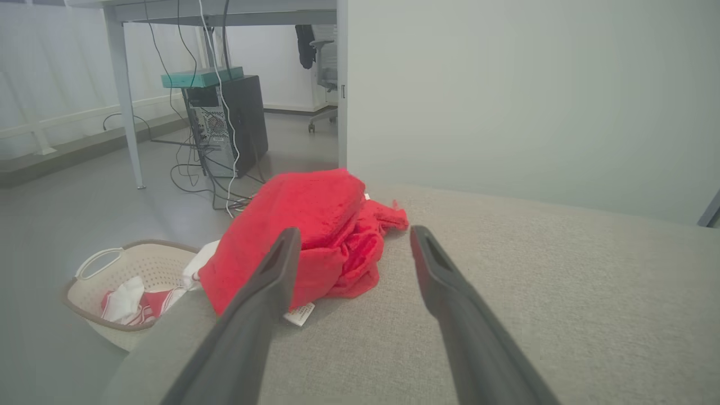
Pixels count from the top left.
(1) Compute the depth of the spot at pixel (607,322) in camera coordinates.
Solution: 9.6 inches from the camera.
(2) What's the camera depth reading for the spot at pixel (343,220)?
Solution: 9.8 inches.
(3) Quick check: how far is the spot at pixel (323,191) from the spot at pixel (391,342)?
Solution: Roughly 5.7 inches in a straight line.
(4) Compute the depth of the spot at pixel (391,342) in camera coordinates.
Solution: Approximately 9.4 inches.
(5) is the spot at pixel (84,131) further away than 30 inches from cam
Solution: yes
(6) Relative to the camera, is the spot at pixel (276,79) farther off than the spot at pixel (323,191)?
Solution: yes
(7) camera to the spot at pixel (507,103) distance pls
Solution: It's 25.7 inches away.
